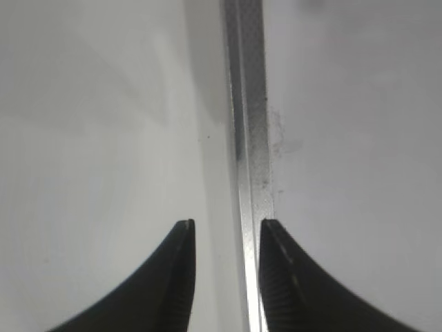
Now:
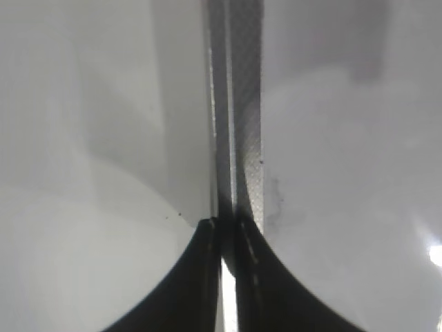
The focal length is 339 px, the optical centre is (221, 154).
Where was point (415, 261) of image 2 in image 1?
[396, 188]
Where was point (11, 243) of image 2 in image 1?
[81, 165]
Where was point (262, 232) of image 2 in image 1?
[268, 158]
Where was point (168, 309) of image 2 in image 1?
on the gripper
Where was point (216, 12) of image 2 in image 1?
out of view
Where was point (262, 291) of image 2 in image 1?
on the gripper
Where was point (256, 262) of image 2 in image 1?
on the gripper
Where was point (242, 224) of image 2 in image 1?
on the gripper
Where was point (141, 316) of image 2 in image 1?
on the gripper
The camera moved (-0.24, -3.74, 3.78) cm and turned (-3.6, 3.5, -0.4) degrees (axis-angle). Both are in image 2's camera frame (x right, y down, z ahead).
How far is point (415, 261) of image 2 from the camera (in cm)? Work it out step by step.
In image 1: (396, 188)
Lens distortion: small
Corrected for the turn = (396, 188) rotated by (3.6, -3.5, 0.4) degrees = (370, 167)
Disparity in y = 167 - 261 = -94 px
Pixels from centre = 167 - 154 = 13 px
Depth = (focal length × move down - pixels from centre × move ahead) / disparity = (339 × (-3.74) - 13 × 3.78) / (-94) = (-1267.86 - 49.14) / (-94) = -1317 / (-94) = 14.0 cm
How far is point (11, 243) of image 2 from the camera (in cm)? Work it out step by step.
In image 1: (81, 165)
Lens distortion: small
Corrected for the turn = (81, 165) rotated by (3.6, -3.5, 0.4) degrees = (56, 143)
Disparity in y = 143 - 243 = -100 px
Pixels from centre = 143 - 154 = -11 px
Depth = (focal length × move down - pixels from centre × move ahead) / disparity = (339 × (-3.74) - (-11) × 3.78) / (-100) = (-1267.86 - (-41.58)) / (-100) = -1226.28 / (-100) = 12.3 cm
